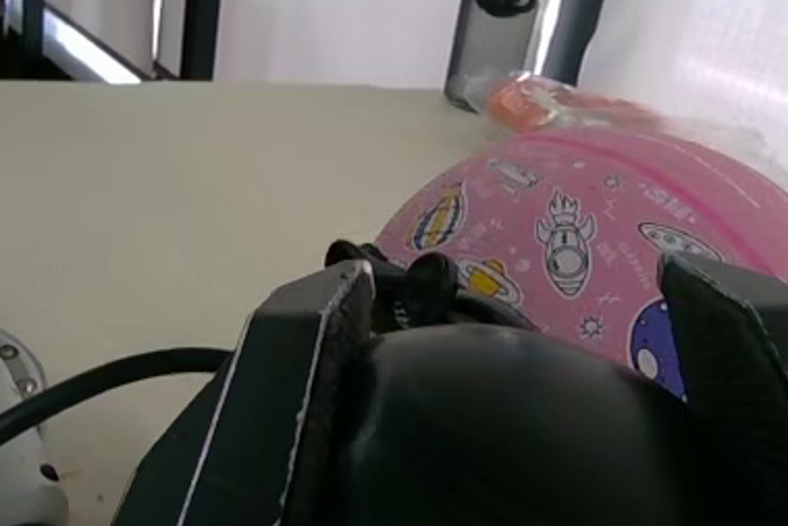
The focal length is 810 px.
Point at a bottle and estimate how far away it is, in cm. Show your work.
Pixel: (500, 1)
Edges: (461, 8), (532, 23)
Span in pixels = sqrt((532 - 461)^2 + (23 - 8)^2) = 73 px
True span: about 8.2 cm
Depth = focal length * true span / span in pixels = 810 * 8.2 / 73 = 91.0 cm
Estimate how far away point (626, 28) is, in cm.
106.8
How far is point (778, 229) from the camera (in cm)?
21.6
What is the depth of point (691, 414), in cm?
7.9
